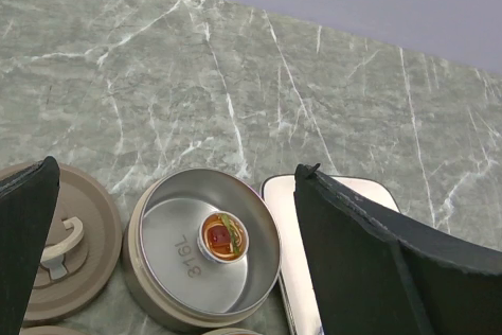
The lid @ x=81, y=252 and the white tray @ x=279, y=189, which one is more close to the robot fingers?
lid

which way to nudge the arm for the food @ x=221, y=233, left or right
right

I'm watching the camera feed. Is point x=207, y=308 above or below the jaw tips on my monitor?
below

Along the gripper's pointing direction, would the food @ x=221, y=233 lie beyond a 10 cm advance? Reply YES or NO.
NO

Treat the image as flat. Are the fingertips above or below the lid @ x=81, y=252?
above

